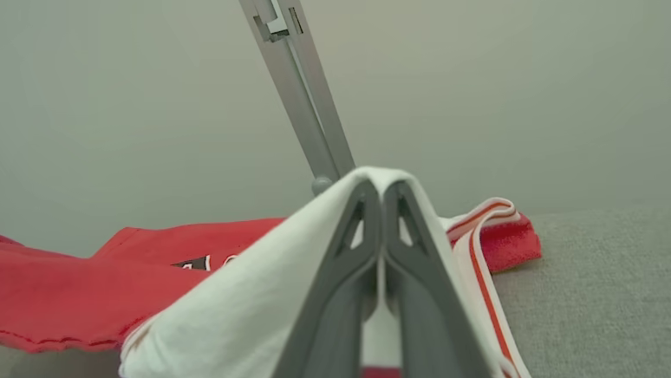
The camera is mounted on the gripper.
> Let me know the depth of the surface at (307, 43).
568 millimetres
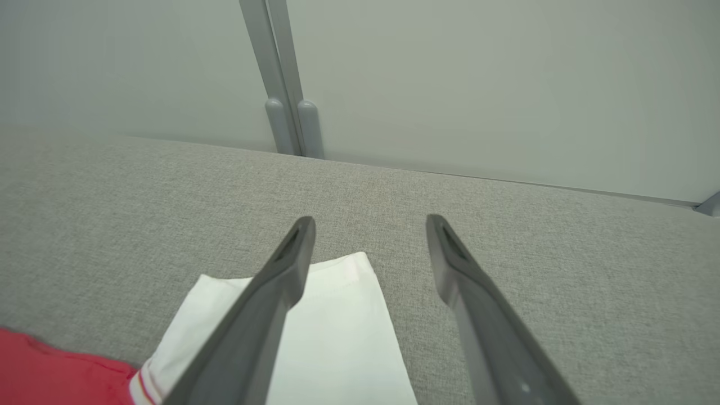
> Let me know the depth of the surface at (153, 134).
672 millimetres
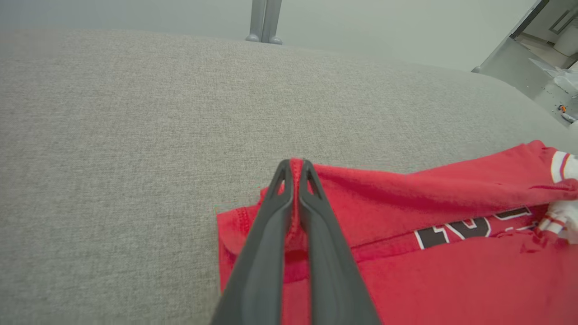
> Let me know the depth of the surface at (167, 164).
156 millimetres
